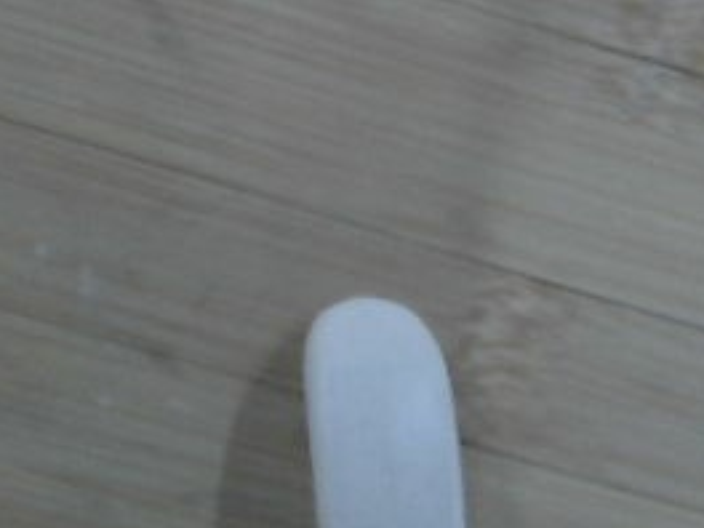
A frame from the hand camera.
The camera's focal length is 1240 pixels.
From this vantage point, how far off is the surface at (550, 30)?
Roughly 6.2 in from the viewpoint.
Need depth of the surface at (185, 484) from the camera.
The depth is 6.3 in.
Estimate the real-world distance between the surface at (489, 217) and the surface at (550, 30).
Estimated: 1.0 in.
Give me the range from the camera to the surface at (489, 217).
It's roughly 6.3 in from the lens.
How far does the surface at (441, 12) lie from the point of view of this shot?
Roughly 6.2 in from the viewpoint.
